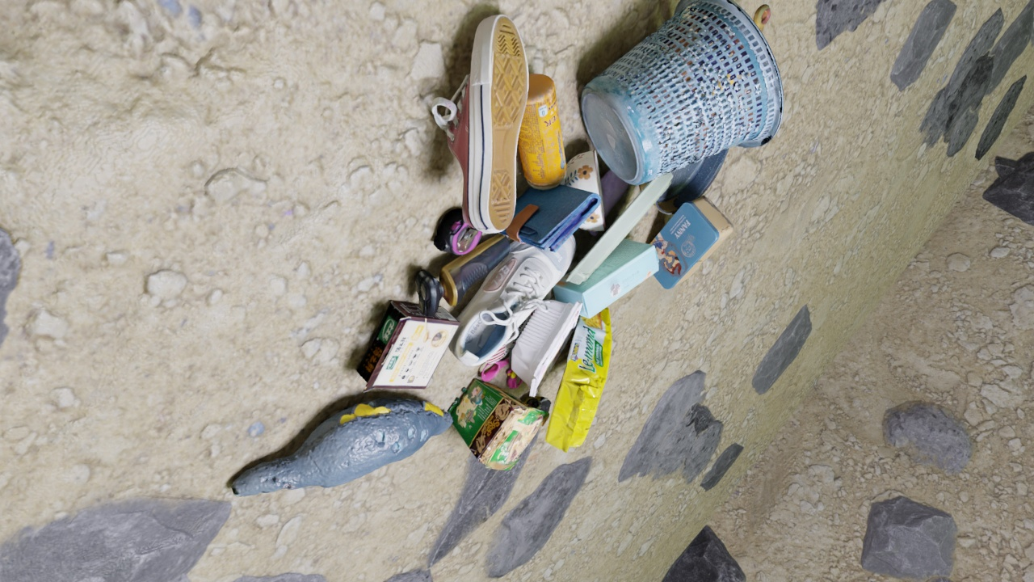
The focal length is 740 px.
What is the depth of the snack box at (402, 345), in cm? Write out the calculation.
Endpoints: (411, 302), (368, 389)
Actual size ≈ 13.0 cm
Size in pixels = sqrt((411 - 368)^2 + (389 - 302)^2) = 97 px
Distance from the camera = focal length * actual size / size in pixels = 740 * 13.0 / 97 = 99.2 cm
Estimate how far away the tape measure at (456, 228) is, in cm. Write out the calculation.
Endpoints: (440, 216), (470, 252)
Actual size ≈ 5.9 cm
Size in pixels = sqrt((470 - 440)^2 + (252 - 216)^2) = 47 px
Distance from the camera = focal length * actual size / size in pixels = 740 * 5.9 / 47 = 92.9 cm
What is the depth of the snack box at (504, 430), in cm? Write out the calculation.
Endpoints: (539, 396), (487, 468)
Actual size ≈ 14.2 cm
Size in pixels = sqrt((539 - 487)^2 + (468 - 396)^2) = 89 px
Distance from the camera = focal length * actual size / size in pixels = 740 * 14.2 / 89 = 118.1 cm
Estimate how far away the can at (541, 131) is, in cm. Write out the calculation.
Endpoints: (530, 73), (547, 189)
Actual size ≈ 14.8 cm
Size in pixels = sqrt((547 - 530)^2 + (189 - 73)^2) = 117 px
Distance from the camera = focal length * actual size / size in pixels = 740 * 14.8 / 117 = 93.6 cm
